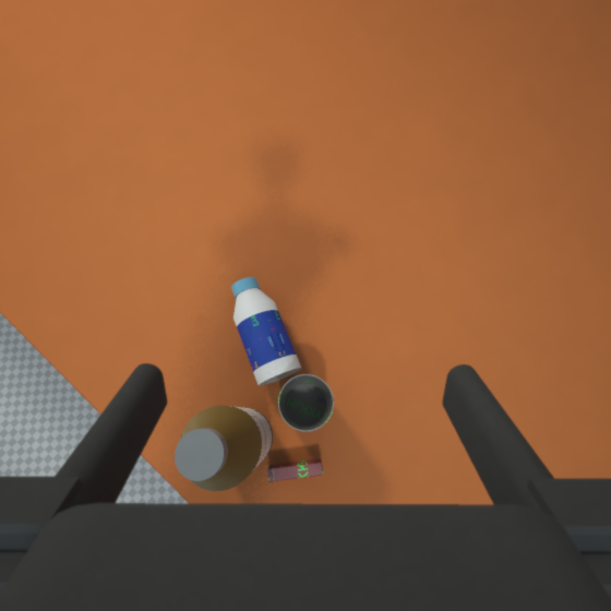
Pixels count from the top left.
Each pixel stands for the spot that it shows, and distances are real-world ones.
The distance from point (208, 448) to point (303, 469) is 6.6 inches.
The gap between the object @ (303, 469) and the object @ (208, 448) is 0.4 inches.
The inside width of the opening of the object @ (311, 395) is 1.9 inches.
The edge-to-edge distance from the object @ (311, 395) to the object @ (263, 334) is 0.4 inches.
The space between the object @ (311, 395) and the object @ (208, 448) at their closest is 0.7 inches.
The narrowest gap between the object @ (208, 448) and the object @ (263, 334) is 1.0 inches.
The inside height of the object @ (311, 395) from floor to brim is 3.0 inches.
